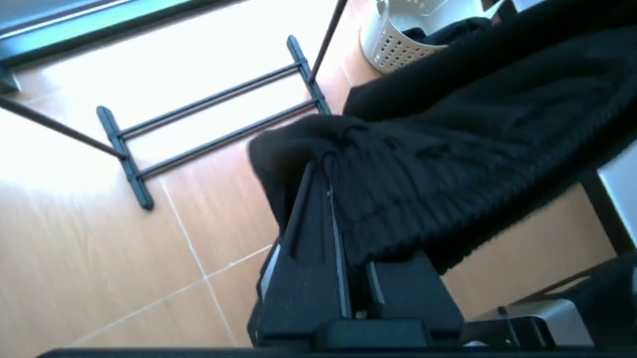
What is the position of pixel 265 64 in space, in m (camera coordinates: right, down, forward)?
(-0.213, -0.456, 1.295)

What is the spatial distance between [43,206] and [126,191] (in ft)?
0.899

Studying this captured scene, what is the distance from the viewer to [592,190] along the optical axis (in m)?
1.473

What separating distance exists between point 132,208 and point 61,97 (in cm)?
46.0

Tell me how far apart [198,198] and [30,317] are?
2.180 feet

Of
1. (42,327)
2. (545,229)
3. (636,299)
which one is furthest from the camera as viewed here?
(545,229)

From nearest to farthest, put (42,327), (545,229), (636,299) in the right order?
(636,299), (42,327), (545,229)

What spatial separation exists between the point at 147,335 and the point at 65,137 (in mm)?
754

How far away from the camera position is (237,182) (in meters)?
1.242

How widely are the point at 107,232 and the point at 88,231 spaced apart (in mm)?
63

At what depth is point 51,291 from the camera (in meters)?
1.097

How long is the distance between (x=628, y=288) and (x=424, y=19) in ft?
4.157

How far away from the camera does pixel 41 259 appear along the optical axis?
1101mm

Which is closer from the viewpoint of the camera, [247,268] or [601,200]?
[247,268]

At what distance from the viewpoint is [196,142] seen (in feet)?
4.003

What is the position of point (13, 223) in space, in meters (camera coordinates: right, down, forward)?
(-1.043, 0.152, 1.097)

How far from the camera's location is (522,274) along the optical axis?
1393 millimetres

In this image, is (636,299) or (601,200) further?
(601,200)

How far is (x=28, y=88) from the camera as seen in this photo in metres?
1.115

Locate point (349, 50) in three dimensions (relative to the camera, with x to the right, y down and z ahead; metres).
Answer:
(0.130, -0.544, 1.379)

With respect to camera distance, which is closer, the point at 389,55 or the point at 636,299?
the point at 636,299

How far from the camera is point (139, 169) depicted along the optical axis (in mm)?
1182

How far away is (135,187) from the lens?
1145 mm
